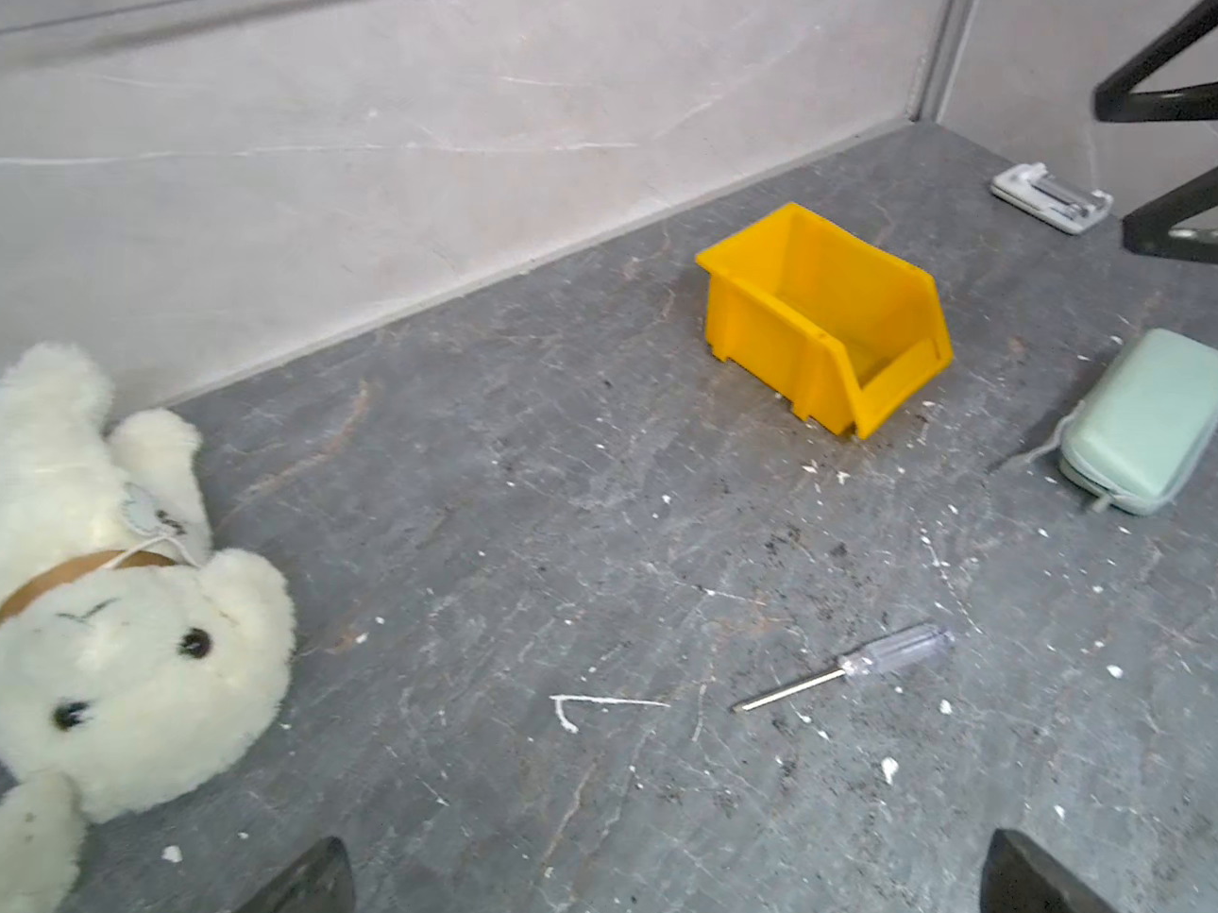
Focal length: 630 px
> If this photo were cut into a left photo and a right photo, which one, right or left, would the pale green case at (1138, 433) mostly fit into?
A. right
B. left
A
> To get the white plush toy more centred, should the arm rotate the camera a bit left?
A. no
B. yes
B
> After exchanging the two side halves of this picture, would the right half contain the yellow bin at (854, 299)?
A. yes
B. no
B
